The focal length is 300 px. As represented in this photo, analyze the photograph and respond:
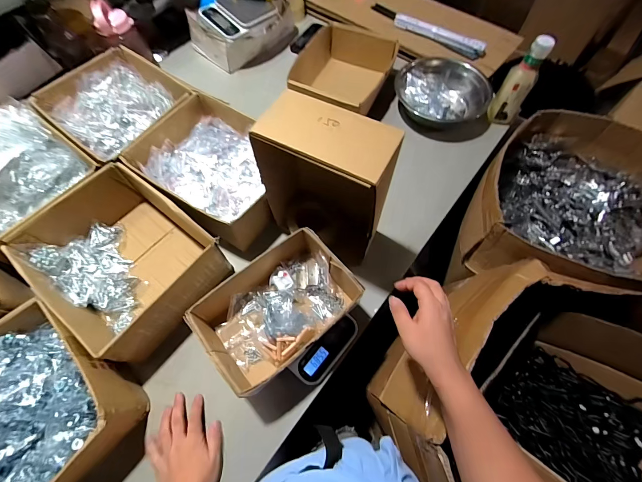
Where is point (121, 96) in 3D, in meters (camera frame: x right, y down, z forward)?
(-0.537, -0.389, 0.808)

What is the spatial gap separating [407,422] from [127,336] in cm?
47.9

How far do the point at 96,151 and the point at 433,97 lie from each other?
2.954 feet

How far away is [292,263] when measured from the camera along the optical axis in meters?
0.601

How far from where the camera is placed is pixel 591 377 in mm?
582

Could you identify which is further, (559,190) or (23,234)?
(559,190)

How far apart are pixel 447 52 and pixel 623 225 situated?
0.716 metres

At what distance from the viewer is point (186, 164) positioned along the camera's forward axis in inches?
27.54

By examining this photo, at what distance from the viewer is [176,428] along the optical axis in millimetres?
504

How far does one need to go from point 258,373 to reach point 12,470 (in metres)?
0.356

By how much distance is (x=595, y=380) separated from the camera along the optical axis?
0.582 meters

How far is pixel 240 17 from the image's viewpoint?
956mm

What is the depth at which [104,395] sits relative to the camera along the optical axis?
452 millimetres

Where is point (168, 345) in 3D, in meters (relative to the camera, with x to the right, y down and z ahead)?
(-0.300, 0.206, 0.589)

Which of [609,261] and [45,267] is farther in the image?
[609,261]

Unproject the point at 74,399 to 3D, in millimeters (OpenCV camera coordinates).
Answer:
(-369, 238, 450)

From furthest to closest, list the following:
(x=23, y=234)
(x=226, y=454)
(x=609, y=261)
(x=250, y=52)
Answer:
1. (x=250, y=52)
2. (x=609, y=261)
3. (x=23, y=234)
4. (x=226, y=454)

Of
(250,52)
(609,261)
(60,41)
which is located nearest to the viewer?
(60,41)

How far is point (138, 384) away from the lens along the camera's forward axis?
0.552m

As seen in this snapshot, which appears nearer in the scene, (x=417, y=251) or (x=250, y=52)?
(x=417, y=251)

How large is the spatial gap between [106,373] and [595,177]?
123.4 centimetres

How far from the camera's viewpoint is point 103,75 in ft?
2.650

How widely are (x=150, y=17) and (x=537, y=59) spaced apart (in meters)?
1.162
